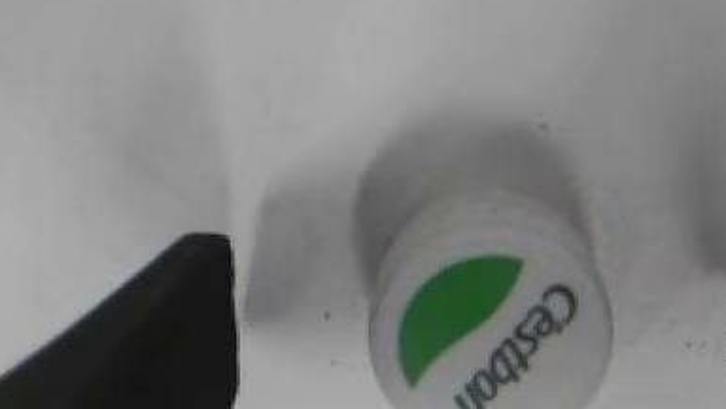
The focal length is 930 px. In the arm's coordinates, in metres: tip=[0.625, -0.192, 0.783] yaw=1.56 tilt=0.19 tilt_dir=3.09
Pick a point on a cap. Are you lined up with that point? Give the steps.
Cap: at (486, 334)
Going straight down, the gripper lands at: (492, 300)
Offset right in the picture ≈ -0.001 m
Offset up in the picture ≈ 0.000 m
Picture right, in the arm's axes = (cos(yaw), sin(yaw)) = (cos(1.56), sin(1.56)) = (0.011, 1.000)
Picture up, in the arm's axes = (-sin(yaw), cos(yaw)) = (-1.000, 0.011)
Move = offset right × picture right + offset up × picture up = -0.001 × (0.011, 1.000) + 0.000 × (-1.000, 0.011) = (0.000, -0.001) m
New position = tip + move = (0.625, -0.192) + (0.000, -0.001) = (0.625, -0.193) m
Distance to move = √(0.000² + (-0.001)²) = 0.001 m
Lined up (within 0.02 m)? 0.001 < 0.02, so yes
